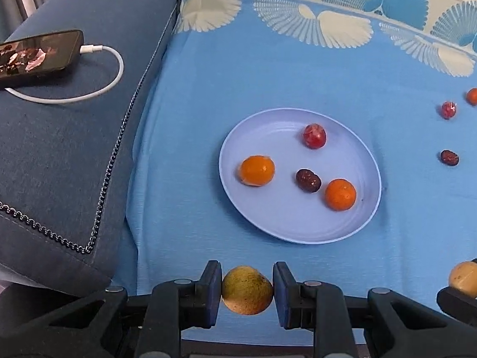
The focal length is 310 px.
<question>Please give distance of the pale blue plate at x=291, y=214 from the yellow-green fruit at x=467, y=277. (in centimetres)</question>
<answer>21.6</answer>
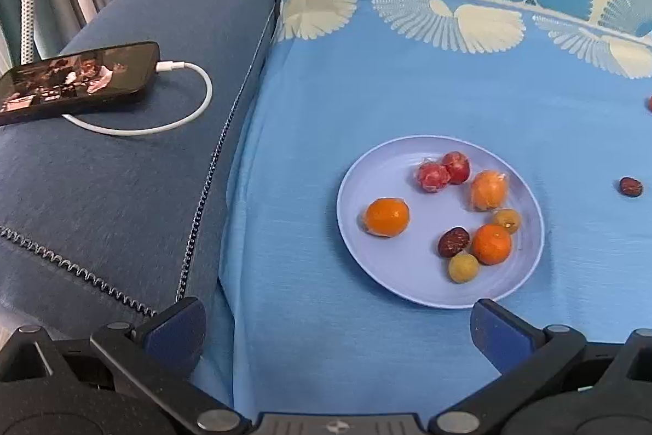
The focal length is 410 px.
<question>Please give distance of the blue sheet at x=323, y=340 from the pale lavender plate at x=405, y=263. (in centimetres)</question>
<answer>9.8</answer>
